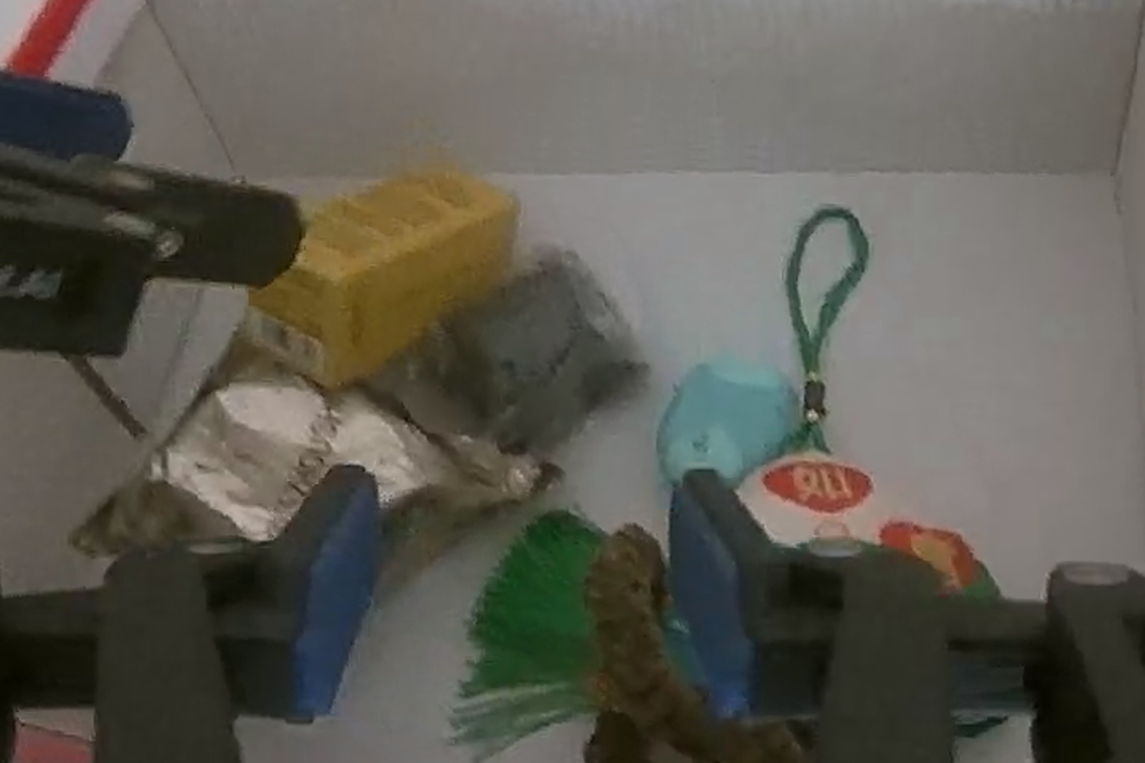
How far should the jaws open to grab the yellow box? I need it in mm.

About 40 millimeters.

Could you tell me how long the yellow box is in the real world? I need it in mm.

About 73 millimeters.

